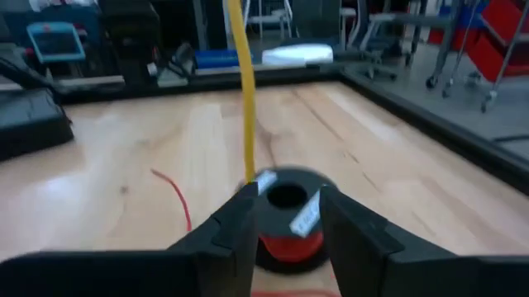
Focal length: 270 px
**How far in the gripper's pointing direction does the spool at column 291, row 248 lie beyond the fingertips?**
1.7 centimetres

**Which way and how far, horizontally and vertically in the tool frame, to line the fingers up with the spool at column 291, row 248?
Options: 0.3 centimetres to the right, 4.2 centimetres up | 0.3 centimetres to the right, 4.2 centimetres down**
0.3 centimetres to the right, 4.2 centimetres down

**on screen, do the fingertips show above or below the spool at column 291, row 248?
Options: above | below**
above

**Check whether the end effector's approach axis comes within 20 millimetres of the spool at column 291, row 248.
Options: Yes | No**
No

